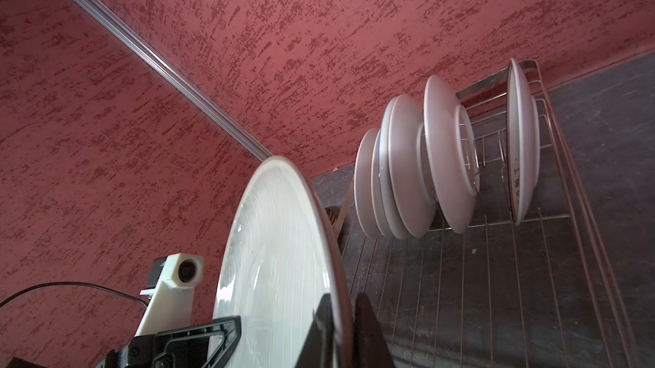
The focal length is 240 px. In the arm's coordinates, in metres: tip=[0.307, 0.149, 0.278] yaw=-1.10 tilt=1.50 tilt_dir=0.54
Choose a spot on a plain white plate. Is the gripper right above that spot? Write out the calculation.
Plain white plate: pixel (522, 111)
Where the gripper would land: below the image
Gap right in the image: about 0.134 m
Gap up in the image: about 0.160 m
Image right, in the arm's axes = (cos(yaw), sin(yaw)) = (cos(-1.10), sin(-1.10)) = (0.454, -0.891)
Image up, in the arm's axes = (-sin(yaw), cos(yaw)) = (0.891, 0.454)
Move = gap right * image right + gap up * image up = 0.134 * (0.454, -0.891) + 0.160 * (0.891, 0.454) = (0.203, -0.047) m
New position = tip + move = (0.307, 0.149) + (0.203, -0.047) = (0.510, 0.102) m
Length of the move = sqrt(0.203^2 + (-0.047)^2) = 0.208 m
Lined up (within 0.02 m)? 0.208 >= 0.02, so no
